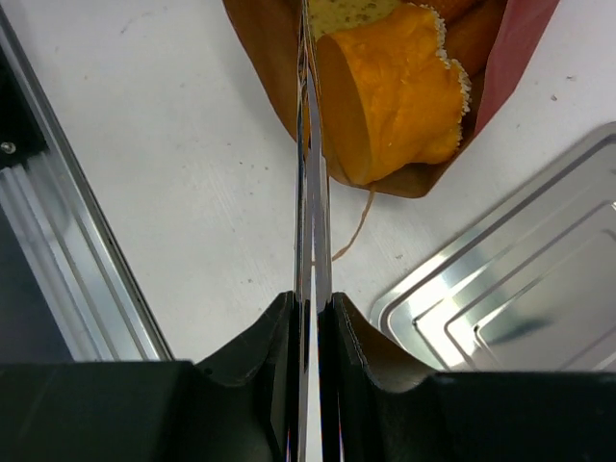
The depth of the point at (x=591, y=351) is 0.382 metres.
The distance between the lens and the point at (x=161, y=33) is 0.425 metres.
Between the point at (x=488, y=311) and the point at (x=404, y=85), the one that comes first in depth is the point at (x=404, y=85).
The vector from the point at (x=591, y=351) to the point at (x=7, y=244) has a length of 0.647 metres.
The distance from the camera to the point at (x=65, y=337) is 0.421 metres.
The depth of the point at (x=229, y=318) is 0.410 metres.
